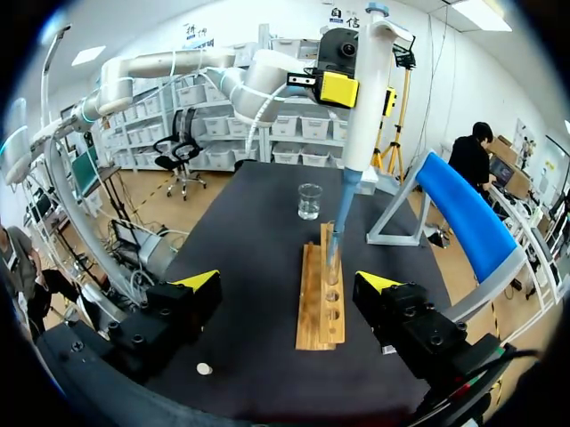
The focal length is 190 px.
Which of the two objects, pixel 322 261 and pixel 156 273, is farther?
pixel 156 273

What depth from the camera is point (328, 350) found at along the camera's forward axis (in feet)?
0.820

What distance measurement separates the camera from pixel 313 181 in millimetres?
697

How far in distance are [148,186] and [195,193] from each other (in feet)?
3.197

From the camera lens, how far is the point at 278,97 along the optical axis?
326 mm

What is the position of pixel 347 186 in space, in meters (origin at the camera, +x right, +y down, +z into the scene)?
(0.053, -0.019, 0.164)

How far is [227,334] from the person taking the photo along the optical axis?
0.272 metres

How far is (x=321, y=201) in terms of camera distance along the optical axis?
59.7 centimetres

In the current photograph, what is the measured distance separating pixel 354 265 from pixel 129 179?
3.550 metres

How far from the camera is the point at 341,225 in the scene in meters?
0.198

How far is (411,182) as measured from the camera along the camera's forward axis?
33.4 centimetres

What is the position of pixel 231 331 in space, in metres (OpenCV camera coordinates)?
(-0.105, 0.226, 0.277)

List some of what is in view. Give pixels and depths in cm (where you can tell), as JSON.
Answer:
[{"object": "rack", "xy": [324, 294], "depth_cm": 26.1}, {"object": "clear test tube", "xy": [332, 263]}, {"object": "pipette", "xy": [362, 98], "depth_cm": 11.2}]

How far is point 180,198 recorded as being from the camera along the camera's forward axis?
1.895m

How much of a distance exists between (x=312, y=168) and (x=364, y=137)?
0.668 meters

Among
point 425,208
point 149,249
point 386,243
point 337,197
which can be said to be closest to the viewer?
point 425,208

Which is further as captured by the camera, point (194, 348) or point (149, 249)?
point (149, 249)

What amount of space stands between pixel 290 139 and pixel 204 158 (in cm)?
114.1
